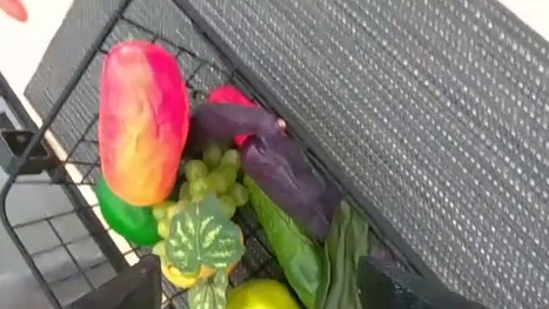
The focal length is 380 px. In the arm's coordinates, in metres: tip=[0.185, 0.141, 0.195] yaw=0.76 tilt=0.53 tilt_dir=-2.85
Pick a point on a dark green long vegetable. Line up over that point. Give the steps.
Dark green long vegetable: pixel (298, 254)
Spot straight below the gripper: (357, 206)
Error right in the image ≈ -0.044 m
Error up in the image ≈ -0.041 m
Image right, in the arm's axes = (cos(yaw), sin(yaw)) = (cos(0.76), sin(0.76)) = (0.725, 0.689)
Image up, in the arm's axes = (-sin(yaw), cos(yaw)) = (-0.689, 0.725)
Move = error right × image right + error up × image up = -0.044 × (0.725, 0.689) + (-0.041) × (-0.689, 0.725) = (-0.004, -0.060) m
New position = tip + move = (0.185, 0.141) + (-0.004, -0.060) = (0.181, 0.081) m
Distance to move = √((-0.004)² + (-0.060)²) = 0.060 m
Lined up before the move (within 0.02 m)? 0.060 ≥ 0.02, so no
